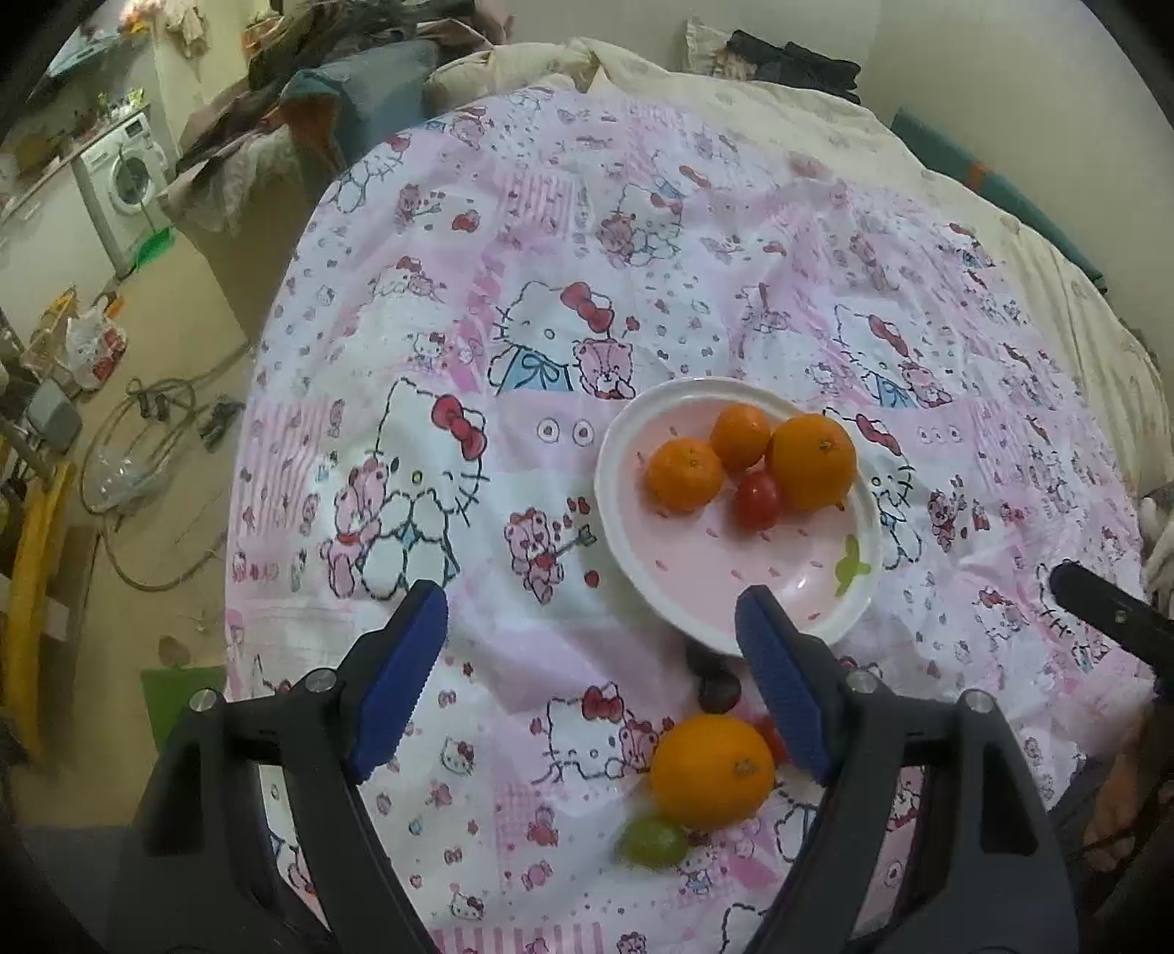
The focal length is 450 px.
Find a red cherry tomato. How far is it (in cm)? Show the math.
Position in the image: (757, 499)
Endpoints: (751, 471), (760, 532)
Size in the image = √((760 − 751)² + (532 − 471)²) = 62 px
Actual size ≈ 3.9 cm
Distance = focal length × actual size ÷ size in the image = 450 × 3.9 ÷ 62 = 28.3 cm
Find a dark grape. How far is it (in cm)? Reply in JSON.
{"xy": [718, 691], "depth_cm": 21.5}
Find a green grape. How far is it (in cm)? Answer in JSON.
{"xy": [653, 843], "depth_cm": 15.8}
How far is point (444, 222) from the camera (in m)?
0.374
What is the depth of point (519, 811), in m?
0.170
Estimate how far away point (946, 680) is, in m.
0.212
